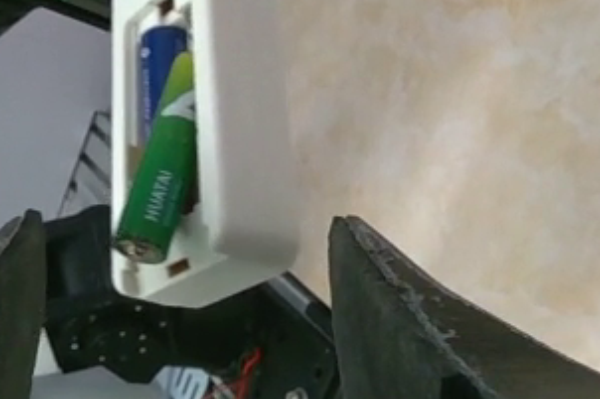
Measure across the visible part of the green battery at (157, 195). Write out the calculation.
Actual size ≈ 3.4 cm
Edges: (135, 261), (194, 90)
Size in pixels = sqrt((194 - 135)^2 + (261 - 90)^2) = 181 px
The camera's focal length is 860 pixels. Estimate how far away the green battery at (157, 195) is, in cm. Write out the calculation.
Distance from the camera = focal length * actual size / size in pixels = 860 * 3.4 / 181 = 16.2 cm
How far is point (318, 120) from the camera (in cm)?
55.5
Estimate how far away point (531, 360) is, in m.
0.086
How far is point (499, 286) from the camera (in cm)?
41.6
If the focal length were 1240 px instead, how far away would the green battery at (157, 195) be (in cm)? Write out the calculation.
Distance from the camera = focal length * actual size / size in pixels = 1240 * 3.4 / 181 = 23.3 cm
